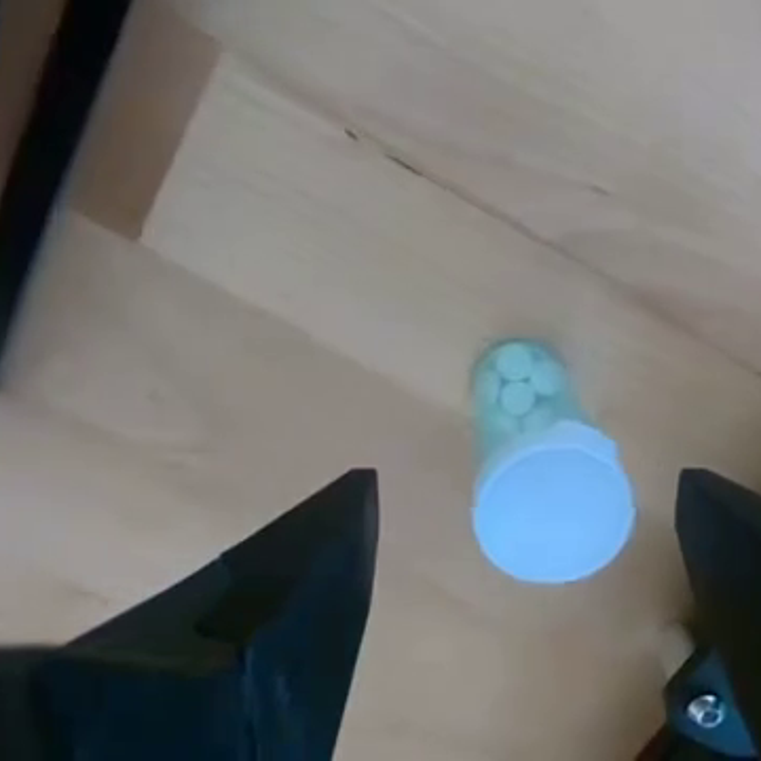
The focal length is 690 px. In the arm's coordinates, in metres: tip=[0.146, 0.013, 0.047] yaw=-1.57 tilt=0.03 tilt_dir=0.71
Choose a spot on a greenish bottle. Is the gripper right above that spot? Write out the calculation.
Greenish bottle: at (544, 476)
Going straight down, the gripper lands at: (546, 493)
Gap right in the picture ≈ -0.001 m
Gap up in the picture ≈ 0.003 m
Picture right, in the arm's axes = (cos(yaw), sin(yaw)) = (cos(-1.57), sin(-1.57)) = (0.001, -1.000)
Picture up, in the arm's axes = (-sin(yaw), cos(yaw)) = (1.000, 0.001)
Move = gap right × picture right + gap up × picture up = -0.001 × (0.001, -1.000) + 0.003 × (1.000, 0.001) = (0.003, 0.001) m
Goal = tip + move = (0.146, 0.013) + (0.003, 0.001) = (0.149, 0.014) m
Distance to move = √(0.003² + 0.001²) = 0.003 m
Lined up (within 0.02 m)? 0.003 < 0.02, so yes
